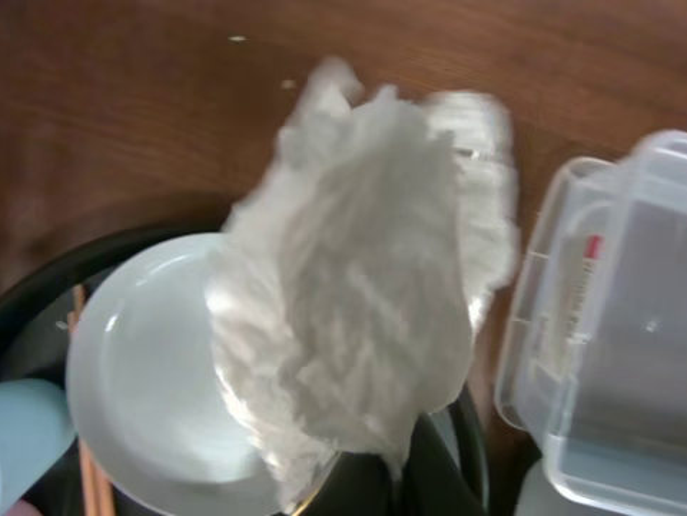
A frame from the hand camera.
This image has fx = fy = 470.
Judging by eye, the light blue cup is 0.240 metres from the camera.
The arm's lateral step to align the jaws with the light blue cup is 0.203 metres left.
